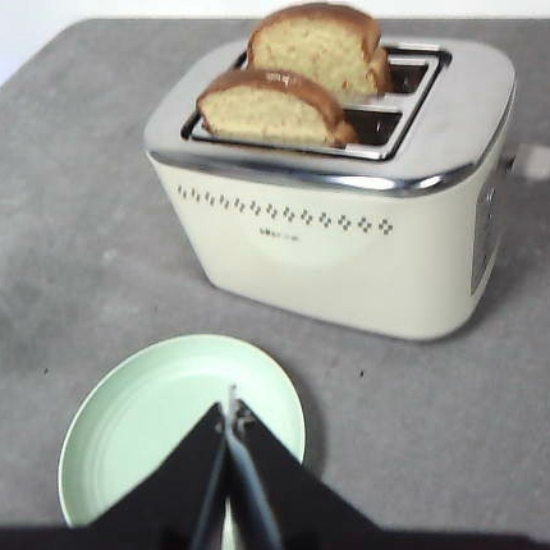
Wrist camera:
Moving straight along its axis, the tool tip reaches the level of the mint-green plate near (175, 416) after 30.5 centimeters.
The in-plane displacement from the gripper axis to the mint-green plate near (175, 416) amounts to 4.5 centimeters to the left and 19.2 centimeters down.
